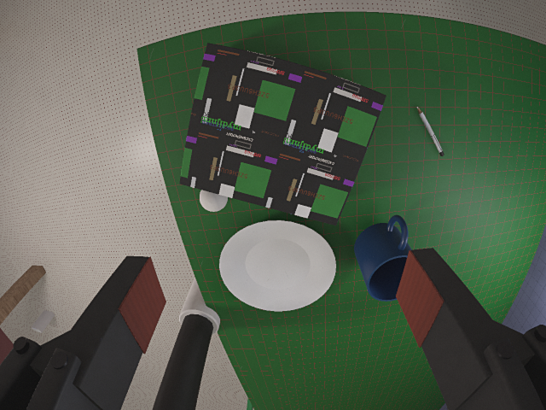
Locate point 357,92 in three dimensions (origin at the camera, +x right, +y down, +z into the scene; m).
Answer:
(0.094, -0.125, 0.274)

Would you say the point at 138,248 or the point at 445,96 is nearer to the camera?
the point at 445,96

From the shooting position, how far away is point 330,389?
68.1 cm

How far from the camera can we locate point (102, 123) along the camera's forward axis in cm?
106.3

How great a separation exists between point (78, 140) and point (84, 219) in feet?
1.545

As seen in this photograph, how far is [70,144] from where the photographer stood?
1.108 m

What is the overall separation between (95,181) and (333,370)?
1.354m

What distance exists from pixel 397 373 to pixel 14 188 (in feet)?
7.527

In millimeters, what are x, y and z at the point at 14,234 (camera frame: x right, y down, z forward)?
(-2004, 229, 1408)

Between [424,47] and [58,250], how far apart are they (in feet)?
6.884

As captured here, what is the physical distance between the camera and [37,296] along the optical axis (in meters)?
1.703

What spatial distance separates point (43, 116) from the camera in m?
1.038

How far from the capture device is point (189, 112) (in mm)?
364

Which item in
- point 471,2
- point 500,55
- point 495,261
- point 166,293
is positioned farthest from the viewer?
point 166,293

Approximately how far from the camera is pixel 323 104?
28.2cm

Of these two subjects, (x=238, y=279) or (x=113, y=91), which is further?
(x=113, y=91)

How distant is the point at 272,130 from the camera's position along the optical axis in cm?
29.8
